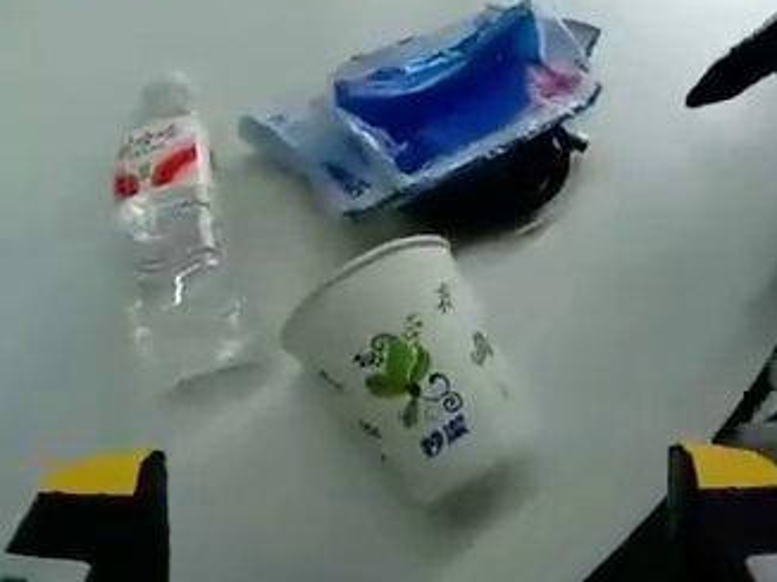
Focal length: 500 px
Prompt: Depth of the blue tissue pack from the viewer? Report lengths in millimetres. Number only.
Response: 243

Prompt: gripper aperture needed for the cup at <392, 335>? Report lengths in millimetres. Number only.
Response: 59

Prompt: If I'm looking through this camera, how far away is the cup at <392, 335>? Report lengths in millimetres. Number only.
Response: 158

